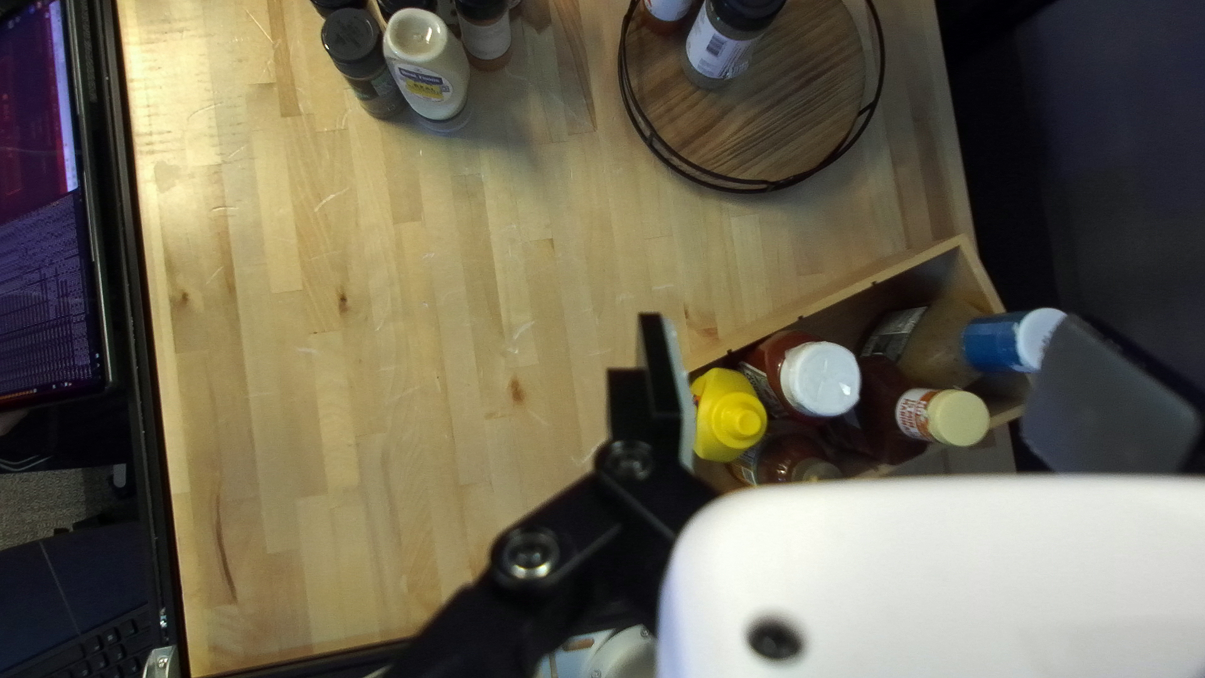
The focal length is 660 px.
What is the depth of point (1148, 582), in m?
0.072
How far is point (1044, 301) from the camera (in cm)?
77.3
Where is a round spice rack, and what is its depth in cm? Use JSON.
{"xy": [750, 135], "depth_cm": 60.1}
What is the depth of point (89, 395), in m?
0.560
